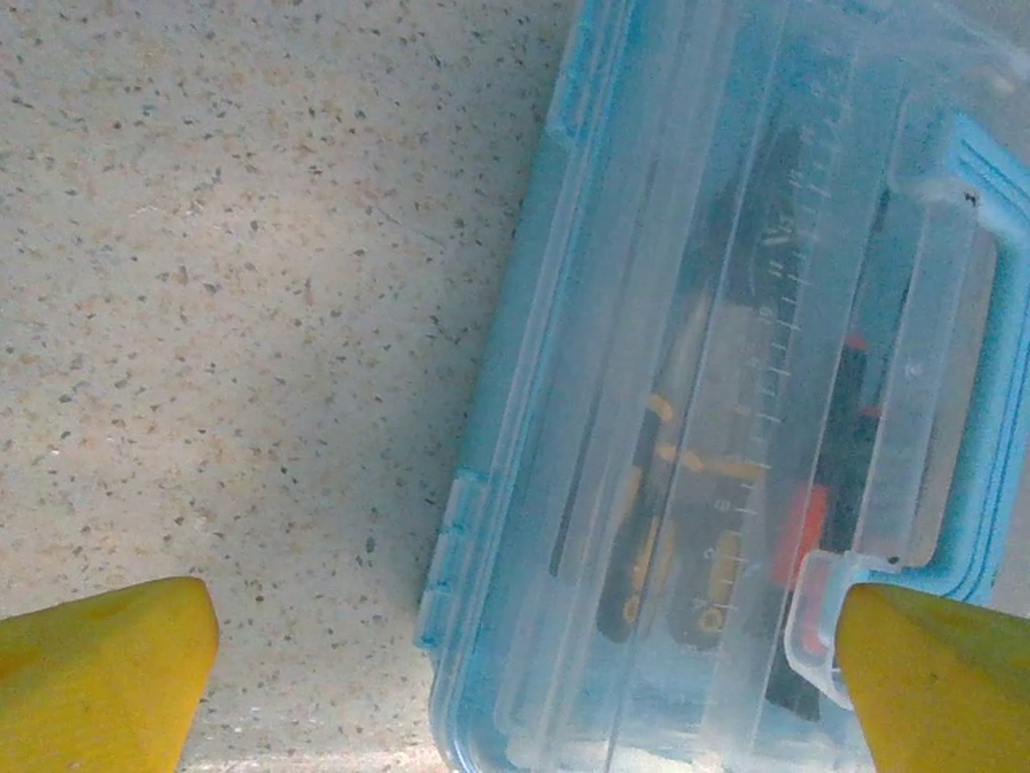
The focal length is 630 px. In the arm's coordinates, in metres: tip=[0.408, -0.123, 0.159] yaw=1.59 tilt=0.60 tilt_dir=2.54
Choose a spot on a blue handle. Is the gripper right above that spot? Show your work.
Blue handle: pixel (1000, 355)
Where the gripper would land: (379, 480)
Offset right in the picture ≈ 0.139 m
Offset up in the picture ≈ 0.042 m
Picture right, in the arm's axes = (cos(yaw), sin(yaw)) = (cos(1.59), sin(1.59)) = (-0.019, 1.000)
Picture up, in the arm's axes = (-sin(yaw), cos(yaw)) = (-1.000, -0.019)
Move = offset right × picture right + offset up × picture up = 0.139 × (-0.019, 1.000) + 0.042 × (-1.000, -0.019) = (-0.045, 0.138) m
Goal = tip + move = (0.408, -0.123) + (-0.045, 0.138) = (0.363, 0.015) m
Length of the move = √((-0.045)² + 0.138²) = 0.145 m
Lined up (within 0.02 m)? 0.145 ≥ 0.02, so no
